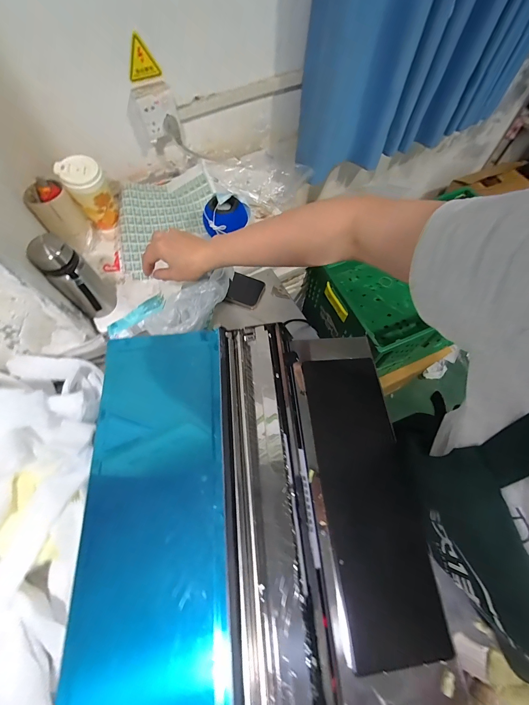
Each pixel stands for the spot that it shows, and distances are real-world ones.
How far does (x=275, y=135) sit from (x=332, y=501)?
102.2cm

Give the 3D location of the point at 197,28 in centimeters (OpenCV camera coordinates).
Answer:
(-17.1, -83.2, 74.8)

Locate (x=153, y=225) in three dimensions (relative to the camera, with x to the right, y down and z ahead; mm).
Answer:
(-288, -329, 758)

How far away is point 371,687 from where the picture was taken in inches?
12.79

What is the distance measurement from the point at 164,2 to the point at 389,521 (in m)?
1.208

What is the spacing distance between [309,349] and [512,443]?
1.054 ft

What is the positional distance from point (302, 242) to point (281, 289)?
314 millimetres

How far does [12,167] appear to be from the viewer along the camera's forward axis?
0.685m

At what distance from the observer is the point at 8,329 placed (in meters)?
0.513

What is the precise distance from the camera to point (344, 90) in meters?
0.691

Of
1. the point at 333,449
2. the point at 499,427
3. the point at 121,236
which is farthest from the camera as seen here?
the point at 121,236

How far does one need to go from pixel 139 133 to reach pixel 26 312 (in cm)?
52.5

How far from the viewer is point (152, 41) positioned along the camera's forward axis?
787mm

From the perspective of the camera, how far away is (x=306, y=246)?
0.383 m

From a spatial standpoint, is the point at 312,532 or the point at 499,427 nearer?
the point at 499,427

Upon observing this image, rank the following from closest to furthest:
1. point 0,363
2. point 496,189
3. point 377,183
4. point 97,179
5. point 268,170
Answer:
point 0,363 → point 97,179 → point 268,170 → point 377,183 → point 496,189

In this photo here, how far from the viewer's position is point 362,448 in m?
0.474

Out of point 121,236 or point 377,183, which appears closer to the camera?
point 121,236

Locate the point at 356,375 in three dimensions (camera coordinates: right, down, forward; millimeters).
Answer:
(156, 40, 492)

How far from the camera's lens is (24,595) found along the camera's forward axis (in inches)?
16.27

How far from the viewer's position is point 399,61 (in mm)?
614

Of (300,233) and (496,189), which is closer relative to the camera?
(300,233)

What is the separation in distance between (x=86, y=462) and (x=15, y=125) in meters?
0.747
